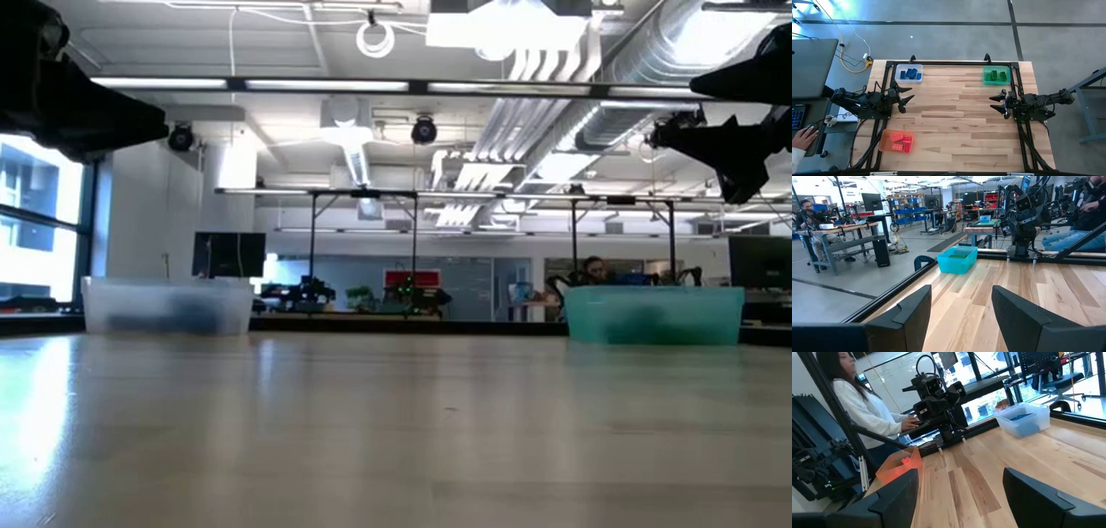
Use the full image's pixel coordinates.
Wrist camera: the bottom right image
Let me know whether the point at (830, 504) is farther from the camera than 2 m. Reply YES or NO. YES.
Which one is more distant from the lens: the point at (958, 451) or the point at (1101, 405)? The point at (1101, 405).
between the point at (1022, 388) and the point at (979, 391) which is further from camera The point at (1022, 388).
